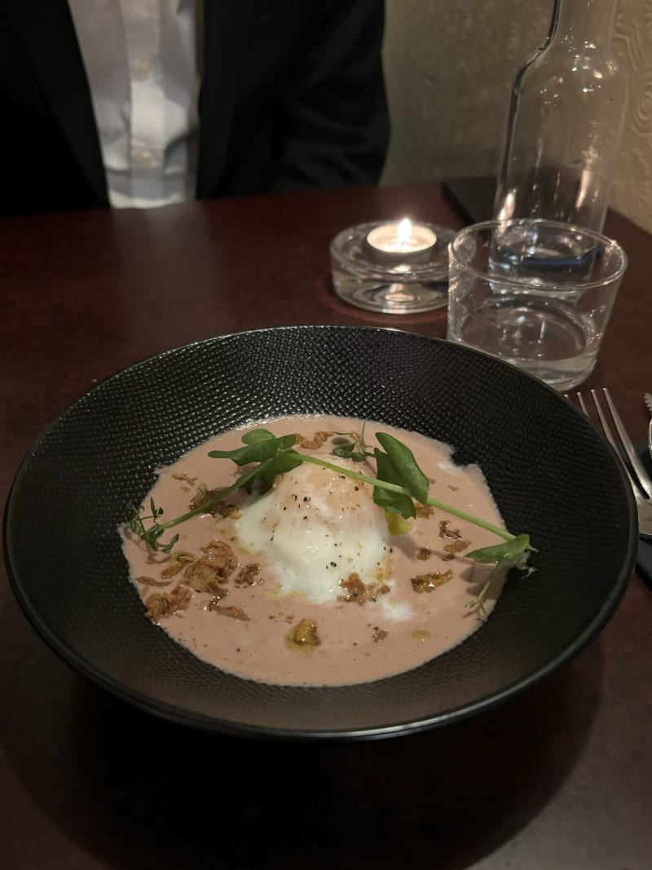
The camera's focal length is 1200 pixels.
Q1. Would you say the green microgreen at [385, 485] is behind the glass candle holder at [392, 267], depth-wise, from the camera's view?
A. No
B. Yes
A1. A

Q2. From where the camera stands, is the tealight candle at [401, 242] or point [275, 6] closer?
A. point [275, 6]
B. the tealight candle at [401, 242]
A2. B

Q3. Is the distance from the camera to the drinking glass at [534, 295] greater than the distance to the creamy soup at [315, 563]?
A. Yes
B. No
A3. A

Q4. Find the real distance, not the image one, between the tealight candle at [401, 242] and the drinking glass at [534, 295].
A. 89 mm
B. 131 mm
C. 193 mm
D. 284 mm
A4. A

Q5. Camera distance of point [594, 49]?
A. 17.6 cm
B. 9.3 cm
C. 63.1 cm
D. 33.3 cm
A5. C

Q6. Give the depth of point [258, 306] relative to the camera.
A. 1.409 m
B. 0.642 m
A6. B

